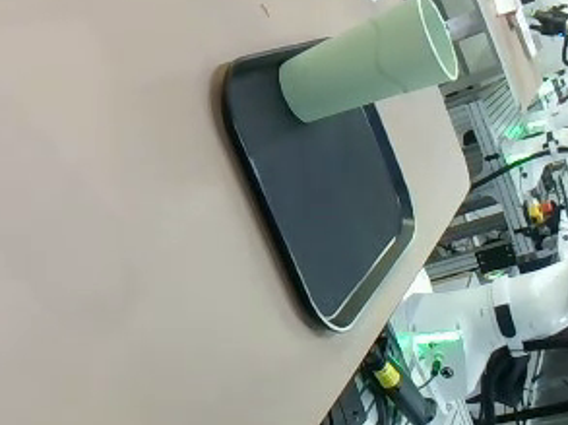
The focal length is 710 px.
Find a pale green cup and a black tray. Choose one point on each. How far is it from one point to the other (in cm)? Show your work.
Pale green cup: pixel (398, 53), depth ≈ 58.2 cm
Black tray: pixel (328, 183), depth ≈ 70.8 cm
Difference in the image plane ≈ 11.1 cm
Depth difference = 70.8 - 58.2 = 12.6 cm
Straight-line distance = √(difference in the image plane² + depth difference²) = √(11.1² + 12.6²) = 16.8 cm
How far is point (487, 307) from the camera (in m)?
1.114
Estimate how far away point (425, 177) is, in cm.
98.9
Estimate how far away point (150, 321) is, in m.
0.442
